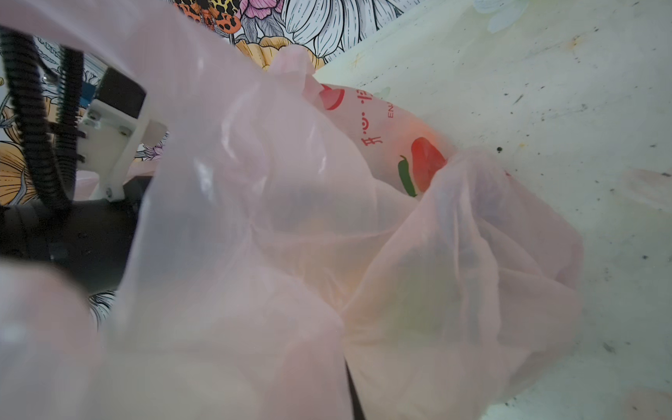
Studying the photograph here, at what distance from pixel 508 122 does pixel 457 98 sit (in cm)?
6.9

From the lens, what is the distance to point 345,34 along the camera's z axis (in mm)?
502

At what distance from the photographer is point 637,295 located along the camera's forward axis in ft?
0.50

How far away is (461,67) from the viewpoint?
31.3cm

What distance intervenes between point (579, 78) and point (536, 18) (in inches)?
3.87

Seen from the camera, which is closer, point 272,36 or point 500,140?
point 500,140

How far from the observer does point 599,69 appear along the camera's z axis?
0.22 meters

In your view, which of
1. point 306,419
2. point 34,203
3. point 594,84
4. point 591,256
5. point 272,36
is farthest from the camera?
point 272,36

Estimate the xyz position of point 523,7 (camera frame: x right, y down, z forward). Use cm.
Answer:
(20.5, -20.7, 29.5)

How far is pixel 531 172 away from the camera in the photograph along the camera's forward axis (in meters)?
0.22

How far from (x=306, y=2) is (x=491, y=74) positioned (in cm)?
35.6

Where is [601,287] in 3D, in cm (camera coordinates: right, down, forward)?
(16.2, 4.4, 16.3)

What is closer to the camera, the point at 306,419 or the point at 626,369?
the point at 306,419

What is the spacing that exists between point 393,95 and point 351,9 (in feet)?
0.69

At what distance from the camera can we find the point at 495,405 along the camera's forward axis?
16.6 centimetres

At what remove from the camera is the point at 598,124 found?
0.665ft

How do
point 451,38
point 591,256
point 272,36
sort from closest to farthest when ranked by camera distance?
point 591,256 → point 451,38 → point 272,36

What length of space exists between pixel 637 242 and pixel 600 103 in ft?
0.35

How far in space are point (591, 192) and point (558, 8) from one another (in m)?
0.20

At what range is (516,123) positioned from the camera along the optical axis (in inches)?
9.52

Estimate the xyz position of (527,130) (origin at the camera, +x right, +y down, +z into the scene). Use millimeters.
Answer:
(167, -65, 233)

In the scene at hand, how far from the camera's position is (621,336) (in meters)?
0.15

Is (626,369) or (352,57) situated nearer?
(626,369)
